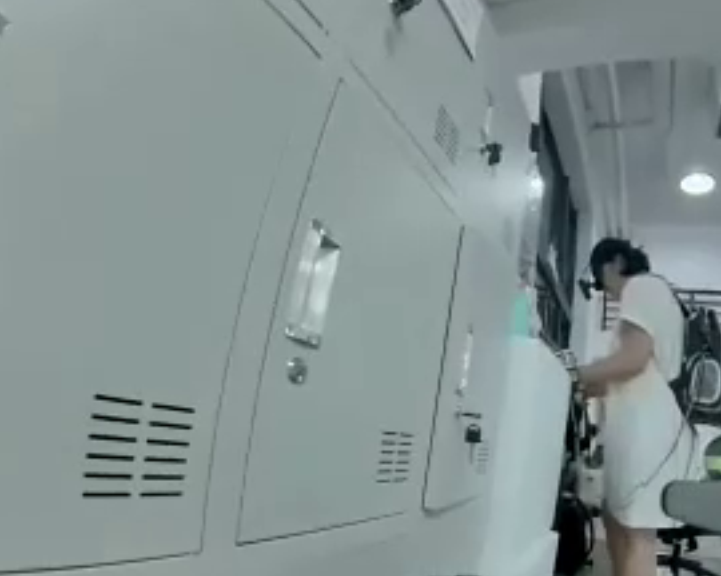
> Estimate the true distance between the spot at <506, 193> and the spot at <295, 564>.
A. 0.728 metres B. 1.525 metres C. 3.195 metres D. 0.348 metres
A
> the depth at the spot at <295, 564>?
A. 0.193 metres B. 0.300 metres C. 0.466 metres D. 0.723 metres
B
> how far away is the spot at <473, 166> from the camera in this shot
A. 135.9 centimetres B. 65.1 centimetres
B
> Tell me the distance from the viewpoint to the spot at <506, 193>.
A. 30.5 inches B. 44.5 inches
A
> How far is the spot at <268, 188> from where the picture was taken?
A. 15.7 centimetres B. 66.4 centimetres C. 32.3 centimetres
C
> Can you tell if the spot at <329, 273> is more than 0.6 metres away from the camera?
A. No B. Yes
A
